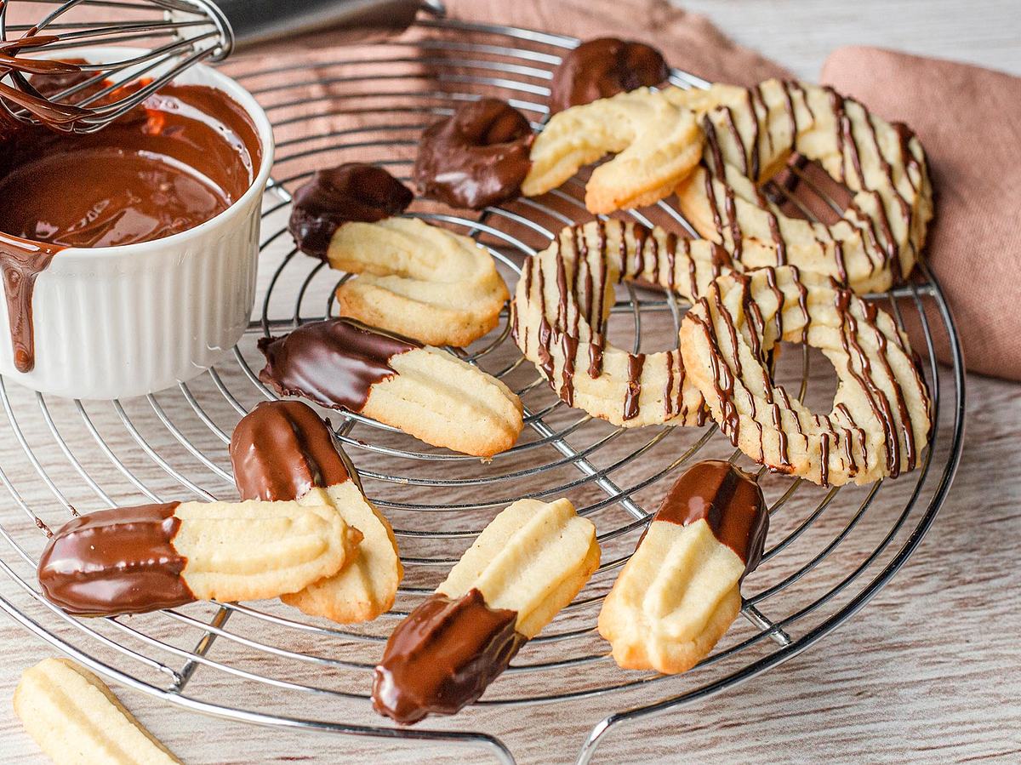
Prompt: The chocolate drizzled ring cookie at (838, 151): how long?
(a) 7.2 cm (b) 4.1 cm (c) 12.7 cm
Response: a

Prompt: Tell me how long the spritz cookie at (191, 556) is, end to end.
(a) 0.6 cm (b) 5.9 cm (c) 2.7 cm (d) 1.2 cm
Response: b

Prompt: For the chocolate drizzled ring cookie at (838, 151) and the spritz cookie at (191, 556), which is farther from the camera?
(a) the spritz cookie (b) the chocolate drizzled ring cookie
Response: b

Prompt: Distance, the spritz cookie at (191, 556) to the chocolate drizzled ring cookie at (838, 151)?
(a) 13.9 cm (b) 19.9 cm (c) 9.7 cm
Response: b

